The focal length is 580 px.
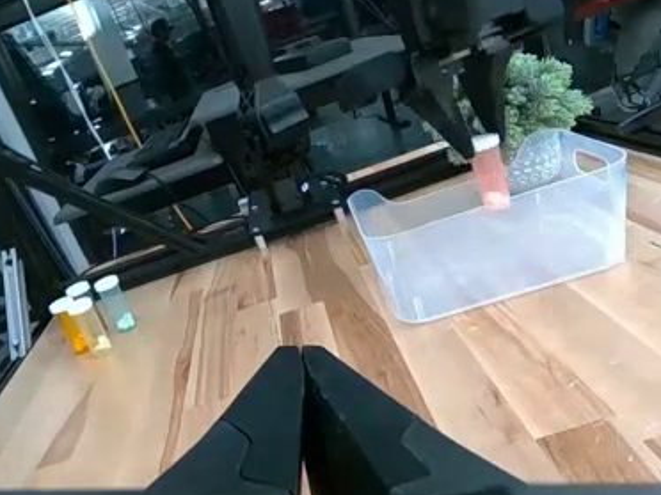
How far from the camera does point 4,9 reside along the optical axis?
3.286 metres

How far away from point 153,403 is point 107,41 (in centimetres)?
349.3

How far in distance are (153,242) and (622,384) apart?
569mm

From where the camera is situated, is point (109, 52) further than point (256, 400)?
Yes

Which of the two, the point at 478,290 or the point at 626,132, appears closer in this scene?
the point at 478,290

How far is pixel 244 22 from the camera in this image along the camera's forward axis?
2.133 feet

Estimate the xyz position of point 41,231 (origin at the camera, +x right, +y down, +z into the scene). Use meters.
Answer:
(-0.376, -0.021, 0.707)

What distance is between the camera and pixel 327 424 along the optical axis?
3.13 inches

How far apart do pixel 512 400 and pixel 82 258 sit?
0.620 meters

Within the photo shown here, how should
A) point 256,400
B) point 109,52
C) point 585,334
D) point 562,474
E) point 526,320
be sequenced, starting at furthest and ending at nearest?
point 109,52, point 526,320, point 585,334, point 562,474, point 256,400

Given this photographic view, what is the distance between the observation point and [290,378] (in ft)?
0.286

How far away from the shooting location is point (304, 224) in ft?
2.422

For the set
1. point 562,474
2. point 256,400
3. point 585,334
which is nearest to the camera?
point 256,400

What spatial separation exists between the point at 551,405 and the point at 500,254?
0.420 feet

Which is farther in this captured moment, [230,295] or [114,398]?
[230,295]

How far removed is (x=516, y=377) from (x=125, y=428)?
290mm

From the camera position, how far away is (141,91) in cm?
352.7

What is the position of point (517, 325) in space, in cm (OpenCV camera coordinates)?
(12.8, 5.5, 41.9)

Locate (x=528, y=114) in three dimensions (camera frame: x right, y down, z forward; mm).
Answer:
(185, -126, 580)

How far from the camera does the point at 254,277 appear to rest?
2.121 ft

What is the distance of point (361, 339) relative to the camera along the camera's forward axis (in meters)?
0.459

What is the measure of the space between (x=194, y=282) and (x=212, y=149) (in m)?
0.530

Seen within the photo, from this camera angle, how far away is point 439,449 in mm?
66
